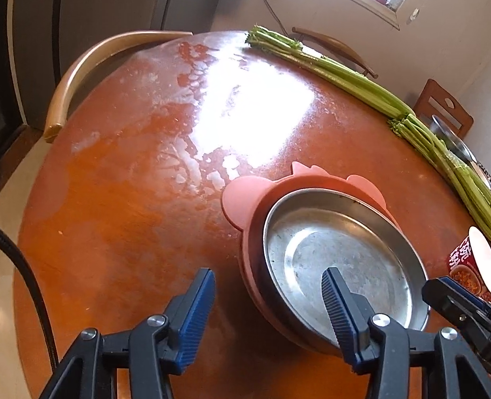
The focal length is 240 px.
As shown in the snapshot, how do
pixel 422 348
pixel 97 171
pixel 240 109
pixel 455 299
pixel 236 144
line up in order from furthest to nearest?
pixel 240 109
pixel 236 144
pixel 97 171
pixel 455 299
pixel 422 348

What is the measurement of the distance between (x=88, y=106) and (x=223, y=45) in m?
0.294

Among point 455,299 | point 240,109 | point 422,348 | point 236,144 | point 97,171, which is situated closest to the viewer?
point 422,348

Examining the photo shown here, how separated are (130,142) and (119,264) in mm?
112

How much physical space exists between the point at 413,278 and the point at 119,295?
210 mm

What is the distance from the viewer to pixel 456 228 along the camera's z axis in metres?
0.308

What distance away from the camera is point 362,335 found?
0.064 m

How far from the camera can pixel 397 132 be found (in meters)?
0.424

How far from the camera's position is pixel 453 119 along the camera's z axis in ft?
3.075

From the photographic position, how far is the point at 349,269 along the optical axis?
14.9 cm

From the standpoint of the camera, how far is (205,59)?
33.8cm

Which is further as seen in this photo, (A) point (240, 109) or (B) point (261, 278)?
(A) point (240, 109)

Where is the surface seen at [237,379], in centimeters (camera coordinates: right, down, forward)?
(-0.8, 11.0, 11.9)

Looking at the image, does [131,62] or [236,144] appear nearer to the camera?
[236,144]

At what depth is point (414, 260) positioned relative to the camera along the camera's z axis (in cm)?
15.3

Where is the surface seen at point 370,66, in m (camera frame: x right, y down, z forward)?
(0.669, -0.749, 1.061)

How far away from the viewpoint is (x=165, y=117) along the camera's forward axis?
23.1cm

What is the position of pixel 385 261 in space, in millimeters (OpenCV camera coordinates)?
(108, 48, 161)

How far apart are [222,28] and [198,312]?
4.557ft

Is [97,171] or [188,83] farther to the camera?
[188,83]

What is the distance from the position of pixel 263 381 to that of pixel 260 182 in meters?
0.134

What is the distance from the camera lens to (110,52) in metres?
0.371

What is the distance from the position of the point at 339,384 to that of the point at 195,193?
0.606 feet
